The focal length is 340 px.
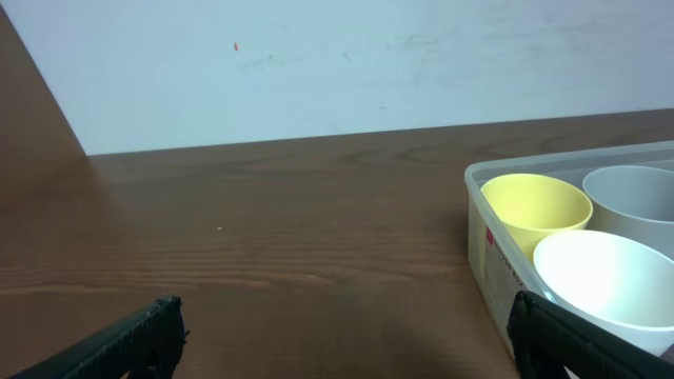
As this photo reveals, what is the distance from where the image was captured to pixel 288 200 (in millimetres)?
453

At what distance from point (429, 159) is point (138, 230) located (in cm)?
40.7

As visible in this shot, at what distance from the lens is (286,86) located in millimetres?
565

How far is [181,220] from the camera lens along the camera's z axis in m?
0.44

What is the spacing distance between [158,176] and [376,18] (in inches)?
16.56

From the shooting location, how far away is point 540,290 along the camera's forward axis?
177mm

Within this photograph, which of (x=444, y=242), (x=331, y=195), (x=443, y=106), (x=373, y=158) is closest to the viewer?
(x=444, y=242)

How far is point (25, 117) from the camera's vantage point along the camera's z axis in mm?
559

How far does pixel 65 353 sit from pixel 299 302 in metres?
0.26

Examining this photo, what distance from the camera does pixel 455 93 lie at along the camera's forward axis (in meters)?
0.55

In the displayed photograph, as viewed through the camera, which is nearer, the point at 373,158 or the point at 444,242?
the point at 444,242

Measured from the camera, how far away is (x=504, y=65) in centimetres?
52.9

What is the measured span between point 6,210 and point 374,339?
0.59 meters

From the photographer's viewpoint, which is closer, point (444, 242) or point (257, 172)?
point (444, 242)

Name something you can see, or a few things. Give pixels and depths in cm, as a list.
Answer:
- yellow cup (536, 205): 28.0 cm
- pale wall (348, 63): 53.8 cm

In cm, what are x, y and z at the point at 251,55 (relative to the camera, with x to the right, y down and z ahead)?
(-14.1, -21.5, 54.2)

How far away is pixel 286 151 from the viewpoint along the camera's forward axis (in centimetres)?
58.3

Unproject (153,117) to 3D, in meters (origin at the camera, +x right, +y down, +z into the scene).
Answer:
(-0.335, -0.132, 0.611)
